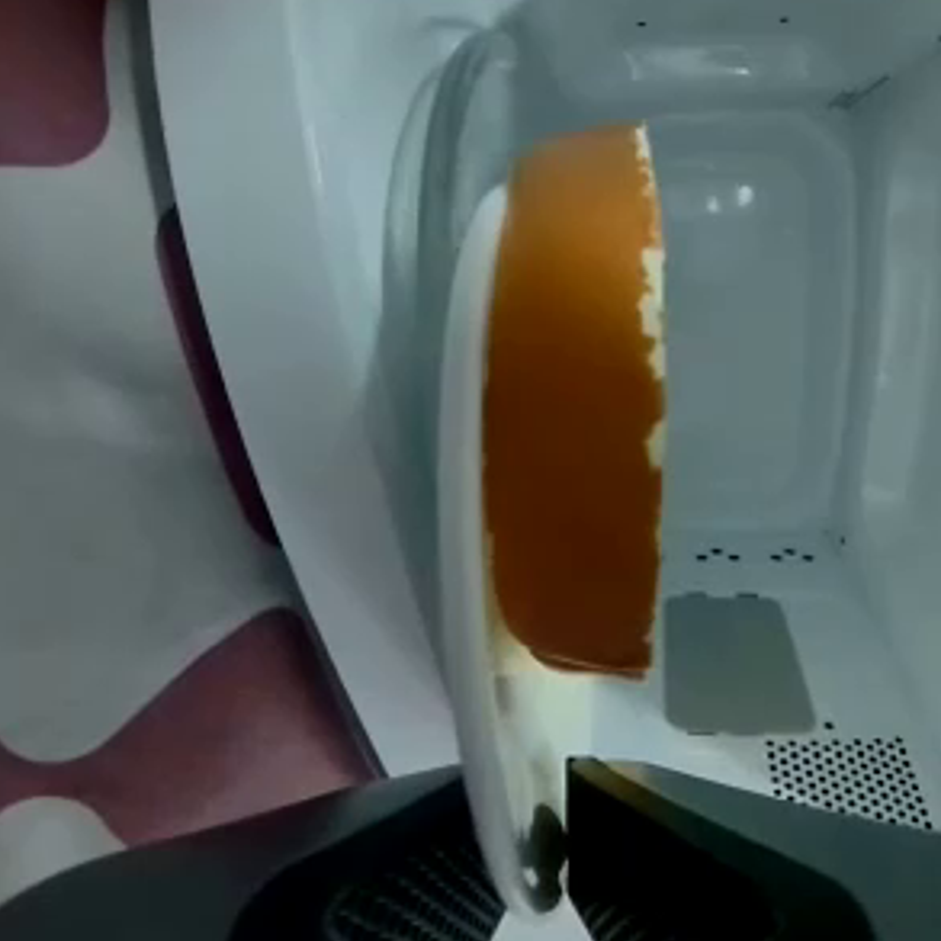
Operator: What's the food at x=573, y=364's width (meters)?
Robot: ~0.024 meters
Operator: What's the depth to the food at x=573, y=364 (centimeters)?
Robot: ~6.2 centimeters
